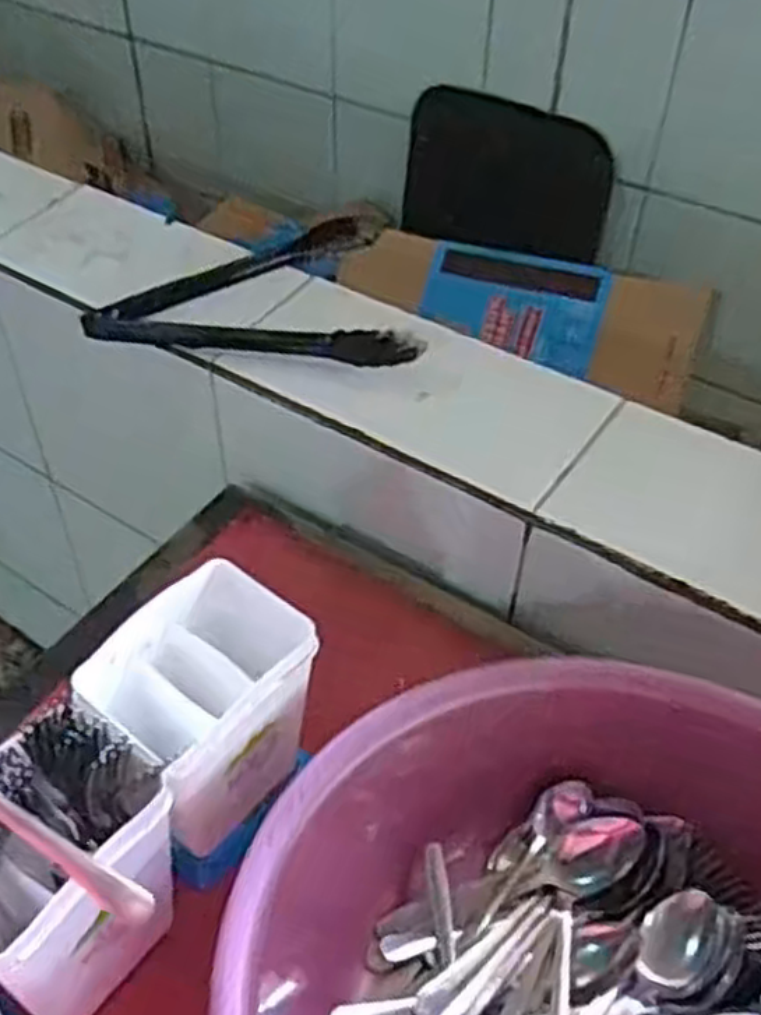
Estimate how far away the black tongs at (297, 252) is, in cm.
87.2
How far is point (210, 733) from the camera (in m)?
0.567
